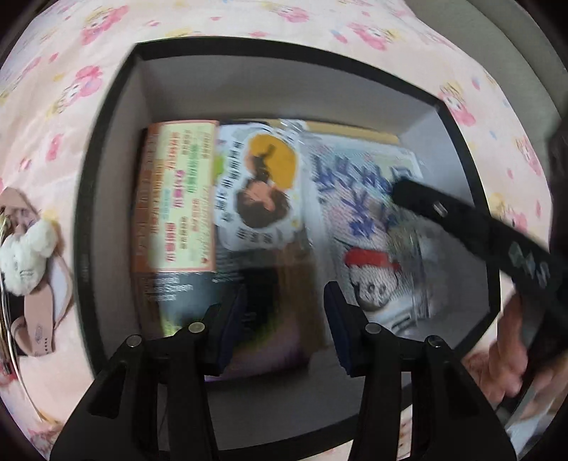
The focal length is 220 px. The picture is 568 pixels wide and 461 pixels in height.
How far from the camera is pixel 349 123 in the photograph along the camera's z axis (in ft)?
0.685

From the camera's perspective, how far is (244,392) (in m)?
0.119

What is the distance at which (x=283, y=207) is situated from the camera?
15.2 cm

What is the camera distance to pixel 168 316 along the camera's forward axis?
4.50 inches

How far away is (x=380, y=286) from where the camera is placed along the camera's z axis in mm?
161

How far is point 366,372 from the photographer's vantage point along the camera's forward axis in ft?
0.211

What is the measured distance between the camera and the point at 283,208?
0.151 m

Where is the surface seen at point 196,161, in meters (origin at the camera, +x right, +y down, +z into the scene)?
(-0.059, -0.049, 0.137)

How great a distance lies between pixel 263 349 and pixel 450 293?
0.206 metres

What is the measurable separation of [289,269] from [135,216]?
0.358 ft

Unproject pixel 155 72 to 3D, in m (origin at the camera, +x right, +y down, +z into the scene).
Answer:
(-0.090, -0.114, 0.103)

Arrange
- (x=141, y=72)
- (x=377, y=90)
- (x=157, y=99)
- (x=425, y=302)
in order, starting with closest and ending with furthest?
(x=141, y=72)
(x=157, y=99)
(x=377, y=90)
(x=425, y=302)

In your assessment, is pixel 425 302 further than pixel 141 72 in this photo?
Yes

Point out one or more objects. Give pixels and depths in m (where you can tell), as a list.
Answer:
- pink cartoon-print bedsheet (319,25)
- orange-edged printed pack (177,198): 0.129 m
- white plush charm (28,255)
- dotted blue-lettered sheet (359,212): 0.171 m
- white die-cut character card (262,184): 0.149 m

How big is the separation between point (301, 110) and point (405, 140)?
0.498ft

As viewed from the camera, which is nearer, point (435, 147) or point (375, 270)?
point (375, 270)

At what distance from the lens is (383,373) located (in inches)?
2.07

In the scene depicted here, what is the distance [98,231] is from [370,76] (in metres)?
0.218
